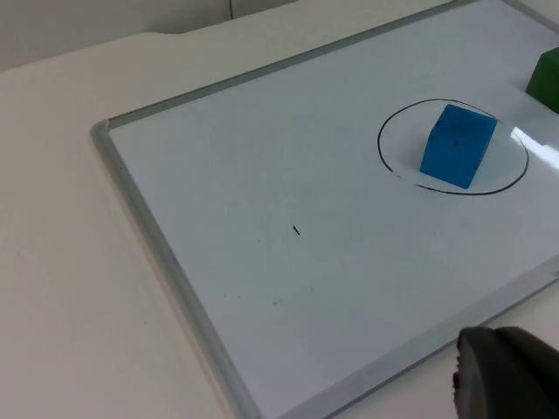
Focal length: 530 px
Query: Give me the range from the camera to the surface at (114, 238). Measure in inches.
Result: Roughly 18.9 inches.
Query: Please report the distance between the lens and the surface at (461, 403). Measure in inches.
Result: Roughly 4.6 inches.
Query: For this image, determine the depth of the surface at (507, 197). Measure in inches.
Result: Roughly 19.8 inches.
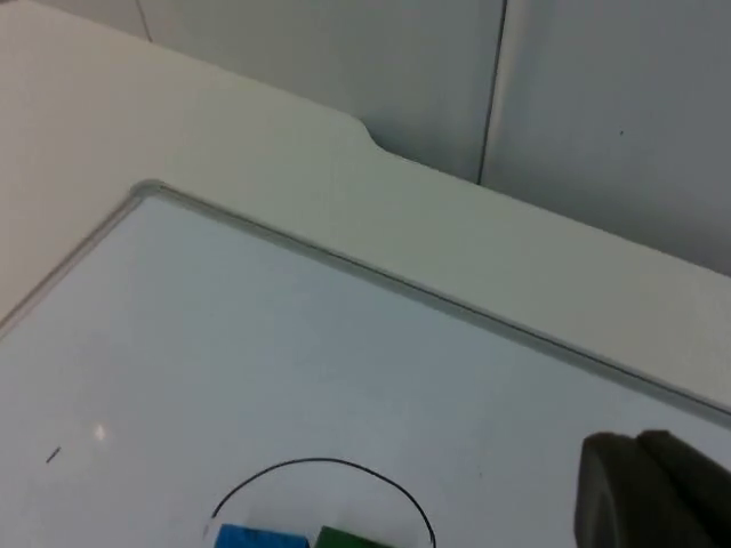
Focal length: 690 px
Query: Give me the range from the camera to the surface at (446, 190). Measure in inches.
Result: Roughly 23.8 inches.
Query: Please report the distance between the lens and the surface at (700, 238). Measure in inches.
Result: Roughly 22.7 inches.
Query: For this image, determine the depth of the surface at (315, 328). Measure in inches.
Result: Roughly 20.5 inches.
